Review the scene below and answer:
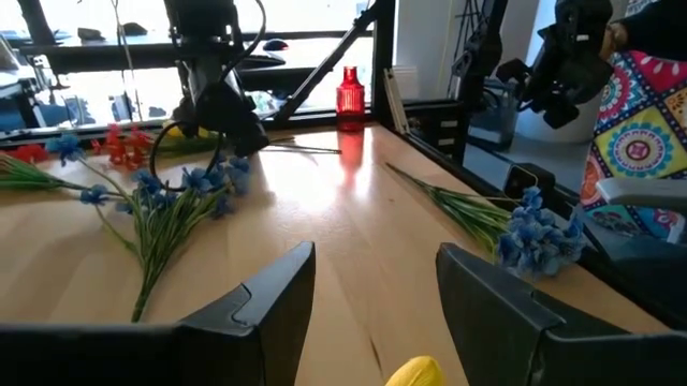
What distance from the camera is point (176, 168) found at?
549 mm

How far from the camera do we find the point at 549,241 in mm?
322

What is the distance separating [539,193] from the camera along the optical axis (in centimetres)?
35.6

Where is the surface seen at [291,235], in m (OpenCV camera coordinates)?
(-0.062, 0.045, 0.394)

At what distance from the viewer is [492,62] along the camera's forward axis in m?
0.809

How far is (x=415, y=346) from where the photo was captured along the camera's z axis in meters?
0.271

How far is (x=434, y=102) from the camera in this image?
0.851 meters

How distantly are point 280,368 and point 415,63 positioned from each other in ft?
12.115

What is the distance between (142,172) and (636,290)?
0.600m

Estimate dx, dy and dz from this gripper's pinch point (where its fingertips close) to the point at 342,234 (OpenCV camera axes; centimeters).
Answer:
(-1.4, 2.5, 28.9)

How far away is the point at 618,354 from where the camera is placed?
4.3cm

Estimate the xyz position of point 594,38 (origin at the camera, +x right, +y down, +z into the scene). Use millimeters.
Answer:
(330, -211, 458)

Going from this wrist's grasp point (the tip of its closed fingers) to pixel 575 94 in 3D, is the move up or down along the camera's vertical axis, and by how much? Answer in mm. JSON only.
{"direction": "up", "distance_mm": 159}

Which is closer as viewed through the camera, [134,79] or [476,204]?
[476,204]

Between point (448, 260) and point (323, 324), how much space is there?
21.9cm

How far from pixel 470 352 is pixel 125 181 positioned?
55.8 cm

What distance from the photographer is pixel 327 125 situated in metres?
0.753

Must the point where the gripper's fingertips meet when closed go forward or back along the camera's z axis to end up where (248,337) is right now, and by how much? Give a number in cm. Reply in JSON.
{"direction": "back", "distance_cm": 5.6}

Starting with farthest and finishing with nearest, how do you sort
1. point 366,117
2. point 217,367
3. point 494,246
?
point 366,117 → point 494,246 → point 217,367

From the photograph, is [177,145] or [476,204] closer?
[476,204]

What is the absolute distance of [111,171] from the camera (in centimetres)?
54.0

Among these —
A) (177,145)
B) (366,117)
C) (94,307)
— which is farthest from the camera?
(366,117)

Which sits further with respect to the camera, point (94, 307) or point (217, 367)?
point (94, 307)

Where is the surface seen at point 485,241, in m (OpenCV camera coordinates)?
(0.153, 0.050, 0.380)

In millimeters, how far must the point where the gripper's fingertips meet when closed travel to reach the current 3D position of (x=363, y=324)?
199

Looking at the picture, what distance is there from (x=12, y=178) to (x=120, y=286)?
32.5 centimetres

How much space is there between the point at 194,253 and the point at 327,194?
18.9 cm
